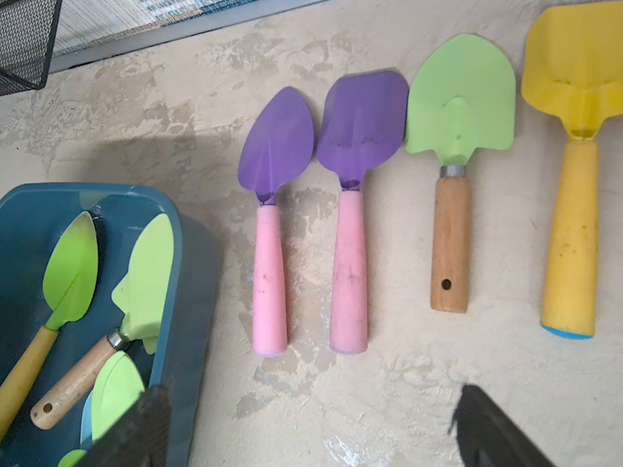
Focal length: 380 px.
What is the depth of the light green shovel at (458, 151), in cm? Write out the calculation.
Real size ≈ 19.2 cm
Opposite edges: (451, 311), (464, 34)
Size in pixels = √((464 - 451)² + (311 - 34)²) = 277 px
Depth = focal length · real size / size in pixels = 380 · 19.2 / 277 = 26.3 cm
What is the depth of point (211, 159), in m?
0.365
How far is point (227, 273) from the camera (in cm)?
32.5
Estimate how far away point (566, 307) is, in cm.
20.4
